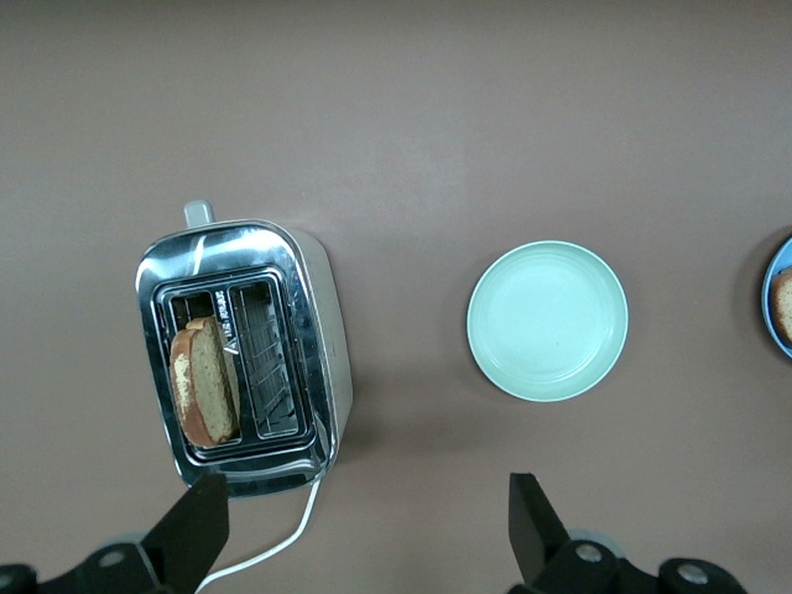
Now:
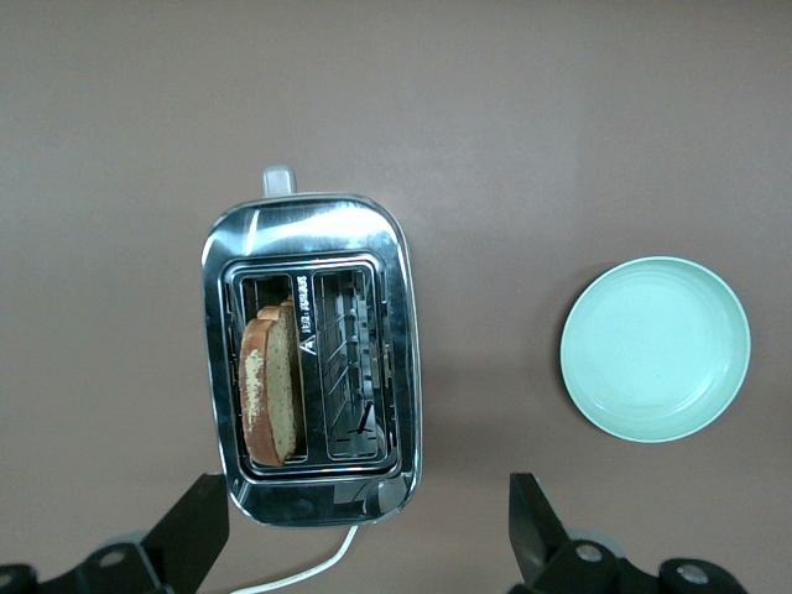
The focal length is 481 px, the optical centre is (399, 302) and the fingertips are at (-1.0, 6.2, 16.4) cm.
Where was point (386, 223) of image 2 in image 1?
[283, 240]
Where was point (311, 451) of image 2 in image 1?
[243, 433]
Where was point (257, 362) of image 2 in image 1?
[184, 364]
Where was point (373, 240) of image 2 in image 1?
[273, 256]
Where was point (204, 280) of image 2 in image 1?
[139, 302]
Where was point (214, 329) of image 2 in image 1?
[152, 342]
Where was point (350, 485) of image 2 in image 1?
[279, 459]
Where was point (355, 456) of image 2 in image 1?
[281, 433]
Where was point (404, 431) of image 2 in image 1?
[317, 408]
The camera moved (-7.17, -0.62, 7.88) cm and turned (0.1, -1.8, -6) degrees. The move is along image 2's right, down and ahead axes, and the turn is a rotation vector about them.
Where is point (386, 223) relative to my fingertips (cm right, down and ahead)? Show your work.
Match in image 1: (283, 240)
Lens distortion: small
Without the rotation = (283, 240) rotated by (-0.1, 1.8, 6) degrees = (306, 230)
Parallax in x = 306 - 386 = -80 px
Pixels from centre = 306 - 399 = -93 px
Depth = (focal length * move right - pixels from centre * move ahead) / parallax = (481 * (-7.17) - (-93) * 7.88) / (-80) = (-3448.77 - (-732.84)) / (-80) = -2715.93 / (-80) = 33.9 cm
Right of the camera = (x - centre x) * depth / focal length = (386 - 399) * 33.9 / 481 = -0.9 cm
Down from the camera = (y - centre y) * depth / focal length = (223 - 302) * 33.9 / 481 = -5.6 cm
From the fingertips = (right, down, depth) - fingertips = (-0.9, -5.6, 33.9) - (-1.0, 6.2, 16.4) = (0.1, -11.8, 17.5) cm
Would the fingertips close on that exact spot? no
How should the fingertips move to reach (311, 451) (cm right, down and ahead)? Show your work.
Match in image 1: (243, 433)
Lens distortion: small
Without the rotation = (243, 433) rotated by (-0.1, 1.8, 6) degrees = (247, 417)
Parallax in x = 247 - 311 = -64 px
Pixels from centre = 247 - 399 = -152 px
Depth = (focal length * move right - pixels from centre * move ahead) / parallax = (481 * (-7.17) - (-152) * 7.88) / (-64) = (-3448.77 - (-1197.76)) / (-64) = -2251.01 / (-64) = 35.2 cm
Right of the camera = (x - centre x) * depth / focal length = (311 - 399) * 35.2 / 481 = -6.4 cm
Down from the camera = (y - centre y) * depth / focal length = (451 - 302) * 35.2 / 481 = 10.9 cm
From the fingertips = (right, down, depth) - fingertips = (-6.4, 10.9, 35.2) - (-1.0, 6.2, 16.4) = (-5.4, 4.7, 18.8) cm
Would the fingertips close on that exact spot? no
